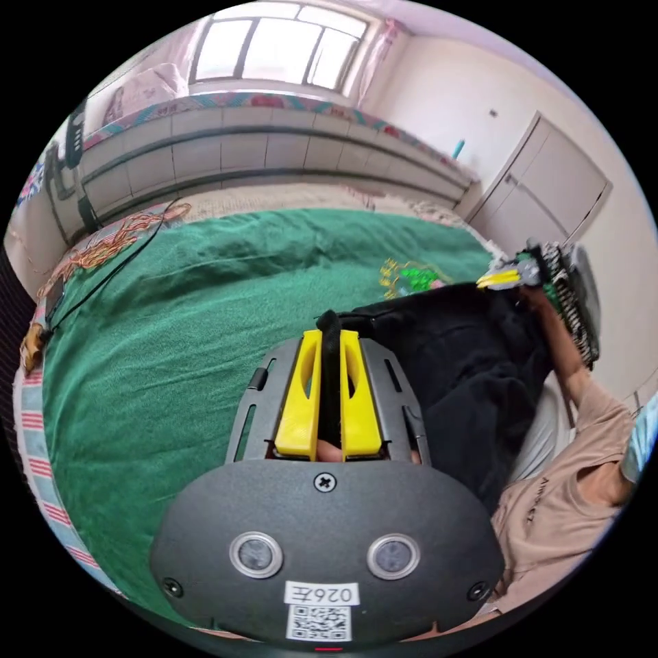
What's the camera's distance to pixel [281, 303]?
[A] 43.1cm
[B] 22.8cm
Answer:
A
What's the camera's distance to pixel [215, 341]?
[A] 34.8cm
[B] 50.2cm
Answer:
A
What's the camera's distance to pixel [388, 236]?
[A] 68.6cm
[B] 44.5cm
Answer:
A
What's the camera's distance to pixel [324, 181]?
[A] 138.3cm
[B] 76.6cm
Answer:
A
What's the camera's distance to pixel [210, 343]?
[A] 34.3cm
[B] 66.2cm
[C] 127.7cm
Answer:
A
